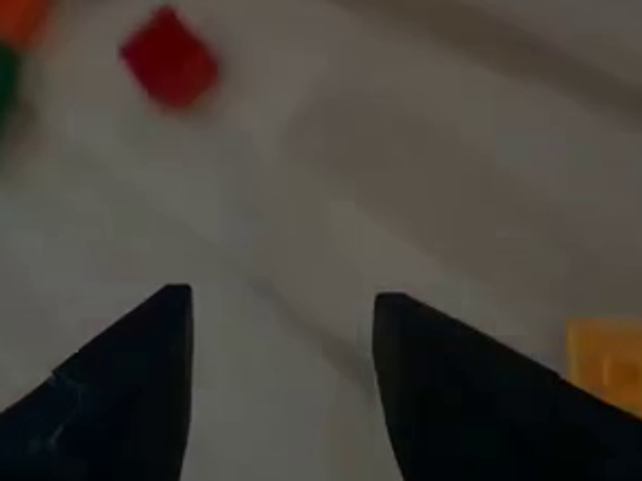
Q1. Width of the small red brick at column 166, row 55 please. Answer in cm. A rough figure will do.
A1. 4 cm

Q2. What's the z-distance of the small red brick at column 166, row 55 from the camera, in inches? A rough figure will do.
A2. 12 in

